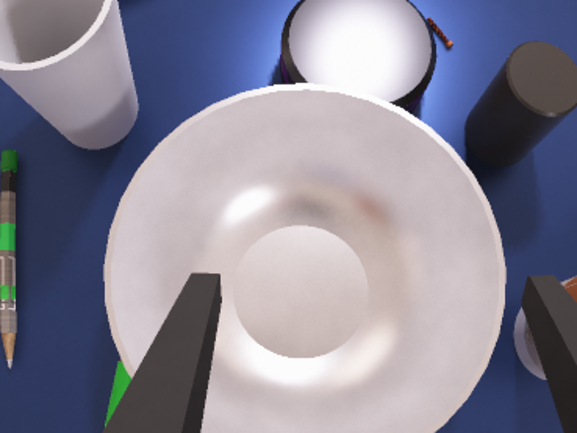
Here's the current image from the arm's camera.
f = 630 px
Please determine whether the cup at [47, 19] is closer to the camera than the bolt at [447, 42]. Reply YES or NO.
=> YES
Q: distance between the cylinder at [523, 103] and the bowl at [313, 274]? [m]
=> ~0.134 m
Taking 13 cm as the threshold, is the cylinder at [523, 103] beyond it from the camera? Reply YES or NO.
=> YES
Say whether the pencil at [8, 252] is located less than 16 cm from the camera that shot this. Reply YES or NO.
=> NO
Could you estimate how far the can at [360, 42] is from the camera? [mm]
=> ~321 mm
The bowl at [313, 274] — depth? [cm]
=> ~32.0 cm
